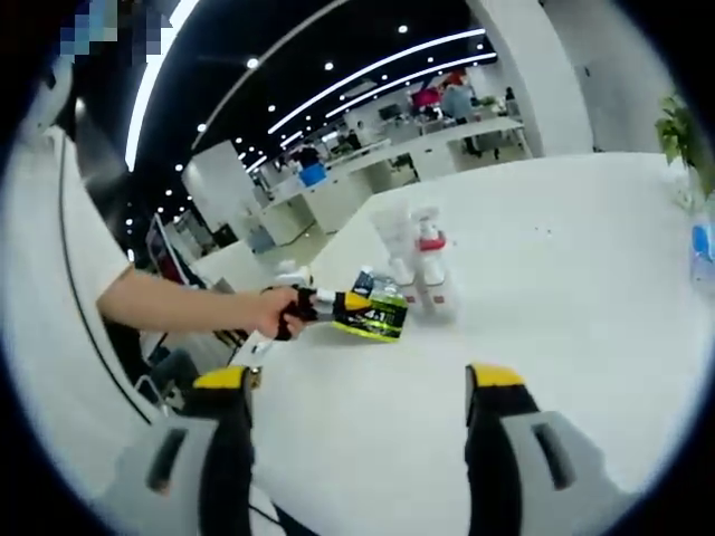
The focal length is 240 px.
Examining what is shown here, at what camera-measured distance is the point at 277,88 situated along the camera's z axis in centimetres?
304.2

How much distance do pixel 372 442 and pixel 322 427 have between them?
3.32 inches

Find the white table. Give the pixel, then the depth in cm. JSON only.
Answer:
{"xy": [559, 279], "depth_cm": 29.3}

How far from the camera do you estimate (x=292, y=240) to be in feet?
12.39

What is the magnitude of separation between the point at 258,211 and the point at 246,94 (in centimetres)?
208.9

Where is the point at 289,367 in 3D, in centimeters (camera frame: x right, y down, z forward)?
(-13.6, 20.1, 41.3)

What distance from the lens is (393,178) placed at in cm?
329.9

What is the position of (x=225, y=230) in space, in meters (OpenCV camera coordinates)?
(-2.615, -0.684, 3.996)

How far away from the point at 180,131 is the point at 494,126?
4.30 m

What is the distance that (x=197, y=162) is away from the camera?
3.33 meters

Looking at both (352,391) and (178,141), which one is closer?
(352,391)

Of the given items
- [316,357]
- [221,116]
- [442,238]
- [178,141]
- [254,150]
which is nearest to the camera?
[442,238]

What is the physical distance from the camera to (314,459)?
23.1 cm

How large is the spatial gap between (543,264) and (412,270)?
10.63 inches

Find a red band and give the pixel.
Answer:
(431, 242)

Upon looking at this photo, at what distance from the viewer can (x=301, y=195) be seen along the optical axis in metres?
3.72

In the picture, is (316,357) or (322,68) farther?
(322,68)

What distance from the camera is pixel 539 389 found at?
18.5cm

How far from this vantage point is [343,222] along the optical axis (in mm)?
2978
